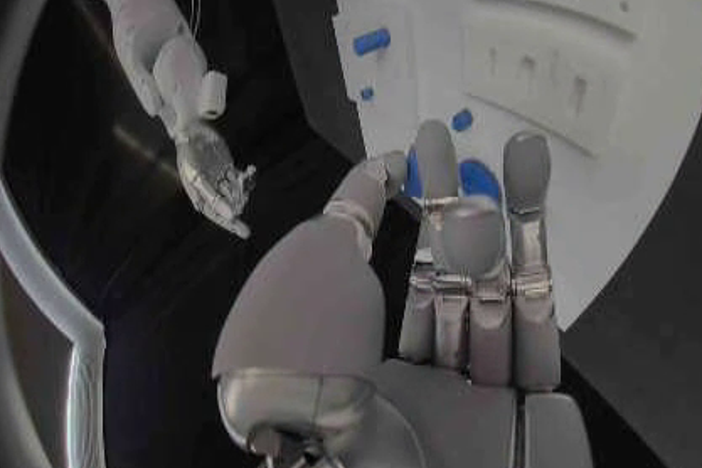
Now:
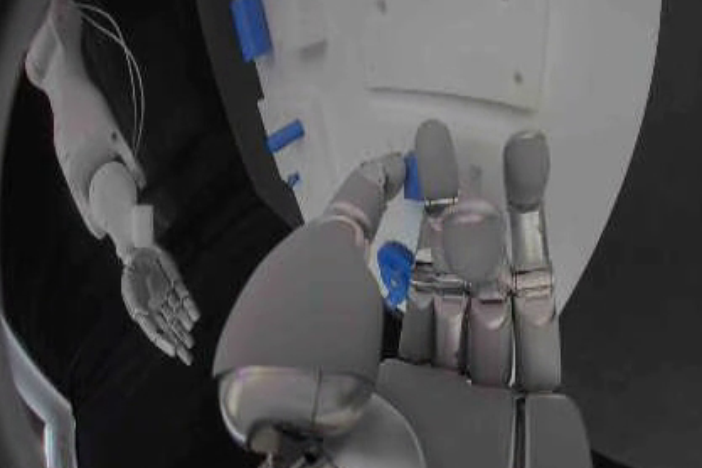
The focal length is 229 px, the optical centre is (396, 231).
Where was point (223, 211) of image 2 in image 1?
[268, 148]
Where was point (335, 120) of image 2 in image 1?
[428, 30]
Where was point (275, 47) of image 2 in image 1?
out of view
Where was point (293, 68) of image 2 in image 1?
out of view
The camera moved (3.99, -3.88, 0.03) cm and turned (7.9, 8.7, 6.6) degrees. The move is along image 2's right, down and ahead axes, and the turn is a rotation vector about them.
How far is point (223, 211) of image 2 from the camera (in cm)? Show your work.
In image 1: (268, 148)
Lens distortion: too large to triangulate
Estimated depth ≈ 101.5 cm
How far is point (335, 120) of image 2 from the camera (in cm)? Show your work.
In image 1: (428, 30)
Lens distortion: too large to triangulate
Estimated depth ≈ 19.1 cm
